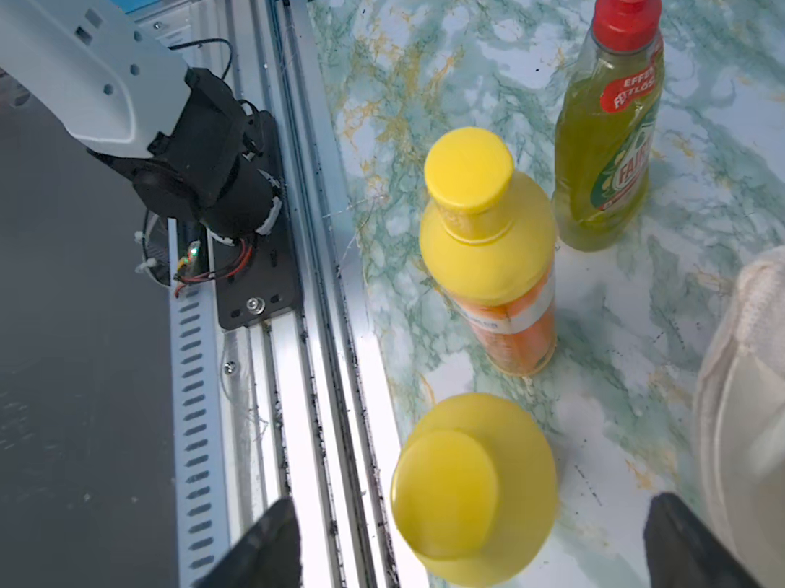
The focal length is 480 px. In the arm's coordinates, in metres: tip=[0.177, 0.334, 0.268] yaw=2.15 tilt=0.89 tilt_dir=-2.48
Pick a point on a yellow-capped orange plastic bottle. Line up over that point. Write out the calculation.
Yellow-capped orange plastic bottle: at (489, 218)
Going straight down, the gripper lands at: (474, 518)
Offset right in the image ≈ 0.005 m
Offset up in the image ≈ 0.081 m
Image right, in the arm's axes = (cos(yaw), sin(yaw)) = (cos(2.15), sin(2.15)) = (-0.547, 0.837)
Image up, in the arm's axes = (-sin(yaw), cos(yaw)) = (-0.837, -0.547)
Move = offset right × image right + offset up × image up = 0.005 × (-0.547, 0.837) + 0.081 × (-0.837, -0.547) = (-0.071, -0.040) m
Goal = tip + move = (0.177, 0.334) + (-0.071, -0.040) = (0.106, 0.294) m
Length of the move = √((-0.071)² + (-0.040)²) = 0.081 m
Already lined up (within 0.02 m)? 0.081 ≥ 0.02, so no
